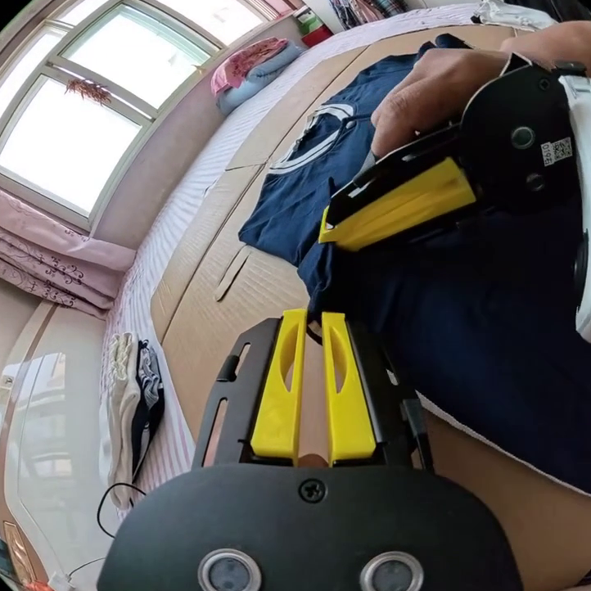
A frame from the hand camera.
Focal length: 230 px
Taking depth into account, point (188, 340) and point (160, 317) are 0.287 metres apart.
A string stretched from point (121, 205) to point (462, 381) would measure 2.591 metres.
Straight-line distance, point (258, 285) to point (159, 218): 1.872 metres.
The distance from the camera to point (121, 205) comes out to 1.756 metres.
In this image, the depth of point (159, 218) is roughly 1.757 metres.
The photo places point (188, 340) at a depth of 0.515 metres.
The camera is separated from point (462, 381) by 0.151 metres.
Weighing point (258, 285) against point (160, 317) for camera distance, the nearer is point (258, 285).
